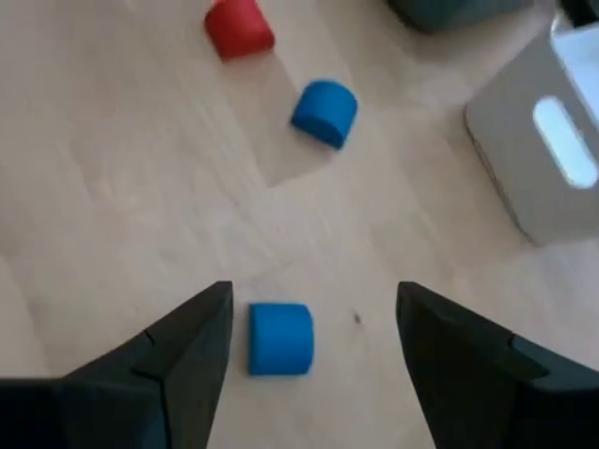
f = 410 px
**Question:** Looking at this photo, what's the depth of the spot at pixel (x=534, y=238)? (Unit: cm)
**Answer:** Roughly 29.1 centimetres.

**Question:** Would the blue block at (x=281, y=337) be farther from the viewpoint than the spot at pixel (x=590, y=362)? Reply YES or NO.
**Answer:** NO.

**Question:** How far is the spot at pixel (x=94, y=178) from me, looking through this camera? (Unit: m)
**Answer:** Roughly 0.205 metres.

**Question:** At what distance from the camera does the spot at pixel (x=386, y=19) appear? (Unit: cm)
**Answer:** Roughly 30.8 centimetres.

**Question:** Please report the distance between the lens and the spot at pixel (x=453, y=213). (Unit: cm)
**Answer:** Roughly 28.0 centimetres.

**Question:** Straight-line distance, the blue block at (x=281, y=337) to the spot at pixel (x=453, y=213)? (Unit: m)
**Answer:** Roughly 0.154 metres.

